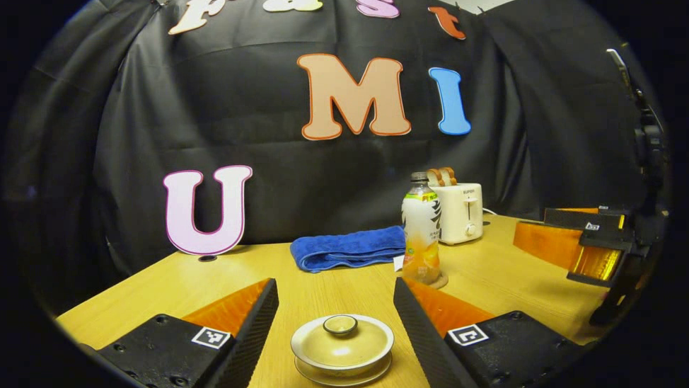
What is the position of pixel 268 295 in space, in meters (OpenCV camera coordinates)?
(-0.046, 0.071, 0.121)

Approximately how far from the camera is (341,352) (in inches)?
5.54

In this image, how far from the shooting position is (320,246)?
45.8cm

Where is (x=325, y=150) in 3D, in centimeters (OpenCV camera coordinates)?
(-5.2, -13.4, 60.1)

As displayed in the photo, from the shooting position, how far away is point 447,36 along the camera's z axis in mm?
597

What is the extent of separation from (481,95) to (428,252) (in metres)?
0.696

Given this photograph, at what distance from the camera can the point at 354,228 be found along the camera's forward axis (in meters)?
0.643

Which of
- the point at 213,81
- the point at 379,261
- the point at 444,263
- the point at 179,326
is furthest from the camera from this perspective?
the point at 213,81

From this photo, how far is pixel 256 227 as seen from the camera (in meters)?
0.587

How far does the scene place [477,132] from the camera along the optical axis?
2.089 ft

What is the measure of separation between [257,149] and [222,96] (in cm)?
21.6

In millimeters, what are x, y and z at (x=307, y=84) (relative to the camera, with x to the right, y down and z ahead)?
(-104, -353, 571)

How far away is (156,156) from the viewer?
48.3 centimetres

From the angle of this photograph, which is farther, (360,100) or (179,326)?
(360,100)

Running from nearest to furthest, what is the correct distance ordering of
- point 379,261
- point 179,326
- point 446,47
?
point 179,326, point 379,261, point 446,47

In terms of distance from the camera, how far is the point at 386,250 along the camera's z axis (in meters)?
0.453

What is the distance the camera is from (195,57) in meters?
0.479

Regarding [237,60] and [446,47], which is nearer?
[237,60]

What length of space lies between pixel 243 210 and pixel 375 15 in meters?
0.860

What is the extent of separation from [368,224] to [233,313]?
568mm

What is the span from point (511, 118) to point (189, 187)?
1104mm

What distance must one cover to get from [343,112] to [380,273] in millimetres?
471

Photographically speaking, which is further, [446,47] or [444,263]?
[446,47]
